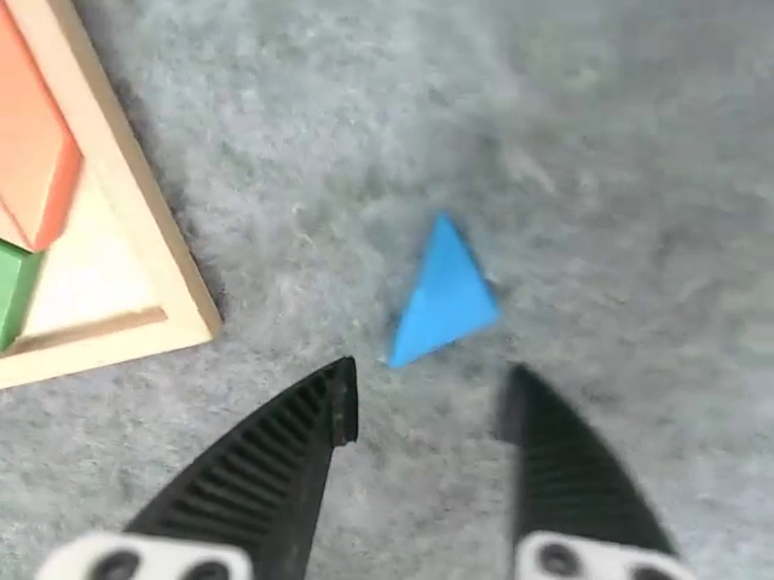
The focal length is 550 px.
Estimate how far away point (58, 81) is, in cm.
13.5
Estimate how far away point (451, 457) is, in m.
0.19
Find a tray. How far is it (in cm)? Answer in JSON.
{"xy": [115, 199], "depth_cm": 14.9}
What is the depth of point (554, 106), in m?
0.14
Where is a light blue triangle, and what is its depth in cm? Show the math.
Pixel: (446, 296)
Edges: (413, 288), (495, 317)
Size in the image = sqrt((495 - 413)^2 + (317 - 288)^2) = 87 px
Physical size: about 2.6 cm
Distance = focal length * physical size / size in the image = 550 * 2.6 / 87 = 16.4 cm
